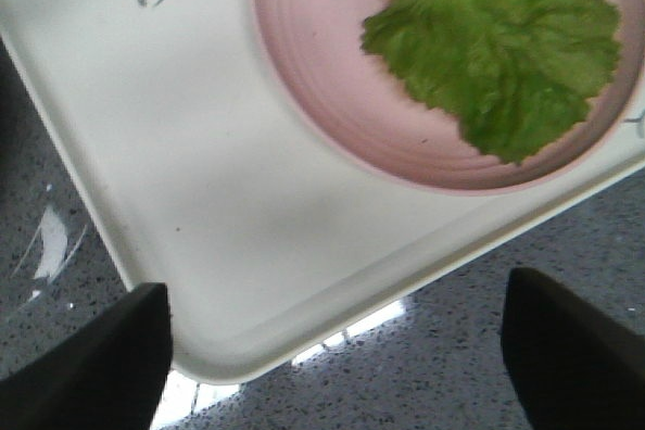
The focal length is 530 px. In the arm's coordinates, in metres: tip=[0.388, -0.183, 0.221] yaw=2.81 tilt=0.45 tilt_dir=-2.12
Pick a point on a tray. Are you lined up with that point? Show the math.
Tray: at (218, 199)
Where the gripper would land: (298, 255)
Error right in the image ~ -0.039 m
Error up in the image ~ 0.027 m
Image right, in the arm's axes = (cos(yaw), sin(yaw)) = (cos(2.81), sin(2.81)) = (-0.946, 0.326)
Image up, in the arm's axes = (-sin(yaw), cos(yaw)) = (-0.326, -0.946)
Move = error right * image right + error up * image up = -0.039 * (-0.946, 0.326) + 0.027 * (-0.326, -0.946) = (0.028, -0.038) m
New position = tip + move = (0.388, -0.183) + (0.028, -0.038) = (0.416, -0.221) m
Length of the move = sqrt(0.028**2 + (-0.038)**2) = 0.047 m
Lined up (within 0.02 m)? 0.047 >= 0.02, so no
